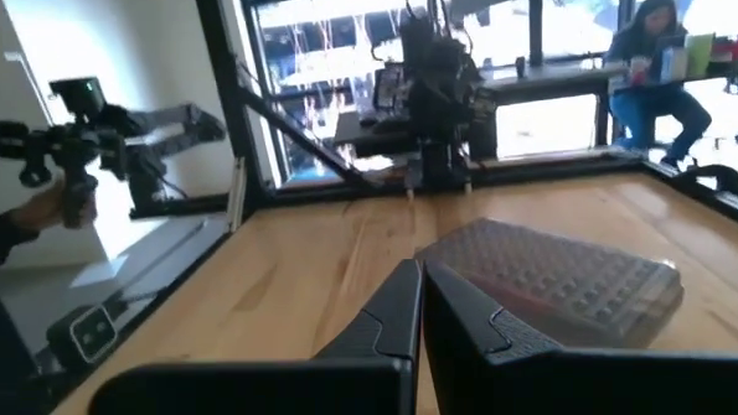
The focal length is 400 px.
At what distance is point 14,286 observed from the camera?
2599 mm

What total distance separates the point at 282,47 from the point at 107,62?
1303 mm

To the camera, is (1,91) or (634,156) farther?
(1,91)

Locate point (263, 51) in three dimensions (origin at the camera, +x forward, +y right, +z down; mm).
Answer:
(3492, -912, -1357)

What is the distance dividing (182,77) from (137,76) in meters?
0.312

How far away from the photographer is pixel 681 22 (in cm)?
239.8

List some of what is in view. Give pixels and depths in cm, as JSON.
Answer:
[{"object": "lid", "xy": [531, 306], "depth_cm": 30.0}]

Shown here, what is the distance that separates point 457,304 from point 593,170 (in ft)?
2.461

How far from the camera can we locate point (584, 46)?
10.109ft

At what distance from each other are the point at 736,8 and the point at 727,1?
73mm

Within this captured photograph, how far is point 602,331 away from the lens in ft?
0.865

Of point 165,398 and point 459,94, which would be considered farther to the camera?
point 459,94

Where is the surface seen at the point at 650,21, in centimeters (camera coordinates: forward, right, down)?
(246.3, 178.6, -118.1)

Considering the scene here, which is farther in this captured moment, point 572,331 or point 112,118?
point 112,118

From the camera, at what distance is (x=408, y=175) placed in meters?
0.795

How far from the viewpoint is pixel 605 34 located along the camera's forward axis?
303.1 centimetres

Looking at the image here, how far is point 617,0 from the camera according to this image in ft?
9.713

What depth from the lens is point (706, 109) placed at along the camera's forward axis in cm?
244.7
